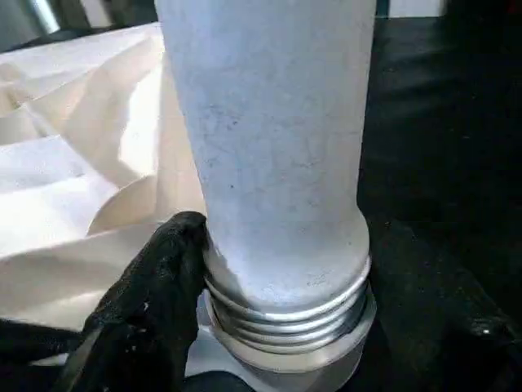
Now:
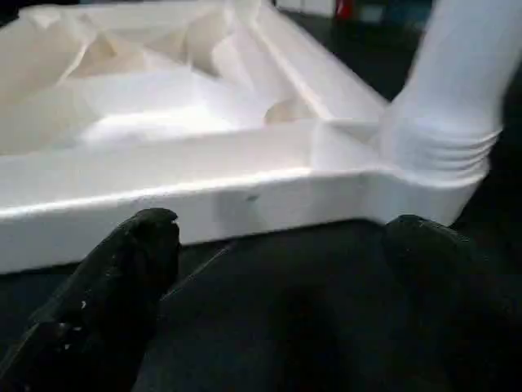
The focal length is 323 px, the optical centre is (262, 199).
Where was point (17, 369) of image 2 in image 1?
on the gripper
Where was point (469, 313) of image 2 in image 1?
on the gripper
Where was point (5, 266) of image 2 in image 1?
out of view
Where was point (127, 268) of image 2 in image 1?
on the gripper
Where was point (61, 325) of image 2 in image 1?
on the gripper
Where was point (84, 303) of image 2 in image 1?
on the gripper
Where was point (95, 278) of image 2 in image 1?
on the gripper
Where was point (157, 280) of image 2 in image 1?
on the gripper
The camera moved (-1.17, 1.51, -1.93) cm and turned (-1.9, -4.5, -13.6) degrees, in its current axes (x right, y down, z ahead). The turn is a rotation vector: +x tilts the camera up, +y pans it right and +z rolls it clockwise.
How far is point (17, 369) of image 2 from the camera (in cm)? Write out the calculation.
Same point in image 1: it moves with the camera, so can't triangulate
Estimated depth ~ 5.0 cm
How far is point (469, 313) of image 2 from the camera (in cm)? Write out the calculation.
Same point in image 1: it moves with the camera, so can't triangulate
Estimated depth ~ 6.3 cm
